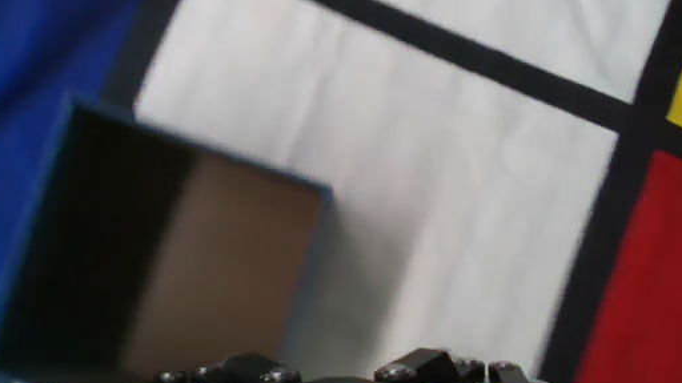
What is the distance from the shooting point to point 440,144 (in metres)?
0.385

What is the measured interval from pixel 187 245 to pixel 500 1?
0.253m

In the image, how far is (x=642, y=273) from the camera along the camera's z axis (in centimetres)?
38.7

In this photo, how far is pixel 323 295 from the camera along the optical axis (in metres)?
0.378

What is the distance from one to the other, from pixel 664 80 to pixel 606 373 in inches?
7.61

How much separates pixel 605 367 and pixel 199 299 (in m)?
0.260

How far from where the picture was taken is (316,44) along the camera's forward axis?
1.259 feet

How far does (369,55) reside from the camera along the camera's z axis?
15.16 inches

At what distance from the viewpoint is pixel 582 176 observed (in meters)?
0.388

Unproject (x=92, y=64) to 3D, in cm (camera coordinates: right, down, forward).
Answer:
(-15.0, -7.7, 36.8)

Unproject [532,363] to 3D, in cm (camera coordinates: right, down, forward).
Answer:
(12.1, 10.9, 38.1)

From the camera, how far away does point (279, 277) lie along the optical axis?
37.6 cm

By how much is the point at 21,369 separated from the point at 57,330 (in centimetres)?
2.9

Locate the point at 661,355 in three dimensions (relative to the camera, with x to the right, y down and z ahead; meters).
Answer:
(0.206, 0.106, 0.386)

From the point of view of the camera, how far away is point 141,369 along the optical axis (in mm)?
369

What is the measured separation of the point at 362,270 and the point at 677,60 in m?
0.247

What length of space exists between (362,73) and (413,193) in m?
0.083

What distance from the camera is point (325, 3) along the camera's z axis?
0.385 meters
